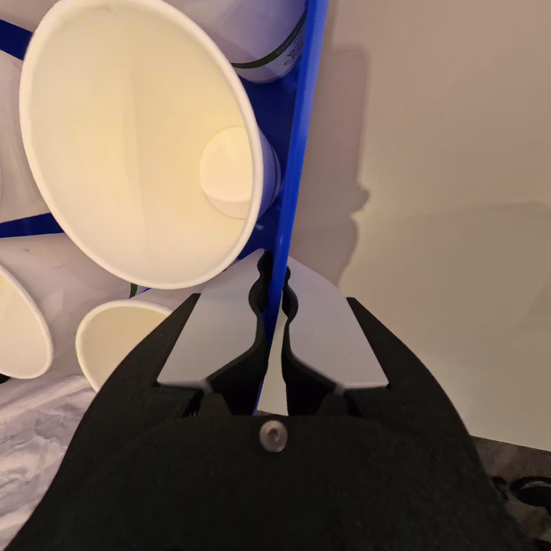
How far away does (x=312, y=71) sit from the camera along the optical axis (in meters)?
0.071

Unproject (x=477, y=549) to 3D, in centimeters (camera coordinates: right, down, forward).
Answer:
(3.1, 4.3, 3.6)

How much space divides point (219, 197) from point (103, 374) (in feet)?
0.419

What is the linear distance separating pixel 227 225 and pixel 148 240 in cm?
5.0

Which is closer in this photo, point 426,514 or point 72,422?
point 426,514

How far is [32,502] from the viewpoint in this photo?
330 mm

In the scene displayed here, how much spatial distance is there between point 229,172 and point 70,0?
9.2 cm

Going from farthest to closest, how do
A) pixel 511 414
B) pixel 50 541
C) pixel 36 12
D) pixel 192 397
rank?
pixel 511 414 → pixel 36 12 → pixel 192 397 → pixel 50 541

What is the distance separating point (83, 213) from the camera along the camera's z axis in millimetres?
96

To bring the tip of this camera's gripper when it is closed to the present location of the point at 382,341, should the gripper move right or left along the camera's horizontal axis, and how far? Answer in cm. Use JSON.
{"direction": "right", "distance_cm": 3.5}

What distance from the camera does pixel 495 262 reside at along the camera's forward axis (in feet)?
0.699

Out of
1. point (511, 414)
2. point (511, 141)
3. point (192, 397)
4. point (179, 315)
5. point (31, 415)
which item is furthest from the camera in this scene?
point (31, 415)

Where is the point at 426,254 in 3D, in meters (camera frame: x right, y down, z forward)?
(0.145, -0.020, 0.222)

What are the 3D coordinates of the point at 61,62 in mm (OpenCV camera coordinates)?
(-67, -67, 72)

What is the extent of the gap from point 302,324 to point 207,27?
0.119m

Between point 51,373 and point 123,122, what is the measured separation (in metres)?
0.609

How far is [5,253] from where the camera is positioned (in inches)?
4.73

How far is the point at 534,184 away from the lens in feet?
0.600

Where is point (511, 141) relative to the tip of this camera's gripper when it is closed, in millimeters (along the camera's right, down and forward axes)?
(179, -92, 32)

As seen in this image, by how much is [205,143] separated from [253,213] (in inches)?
3.71

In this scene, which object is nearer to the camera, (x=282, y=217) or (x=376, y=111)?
(x=282, y=217)

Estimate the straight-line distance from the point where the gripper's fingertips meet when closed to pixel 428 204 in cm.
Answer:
15.7

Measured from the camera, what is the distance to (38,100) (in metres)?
0.077

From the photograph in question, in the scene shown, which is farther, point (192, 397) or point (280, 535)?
point (192, 397)

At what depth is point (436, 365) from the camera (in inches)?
10.87

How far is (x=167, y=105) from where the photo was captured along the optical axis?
99 mm

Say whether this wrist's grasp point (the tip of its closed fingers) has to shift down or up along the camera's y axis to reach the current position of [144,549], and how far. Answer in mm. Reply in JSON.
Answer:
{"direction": "down", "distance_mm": 52}
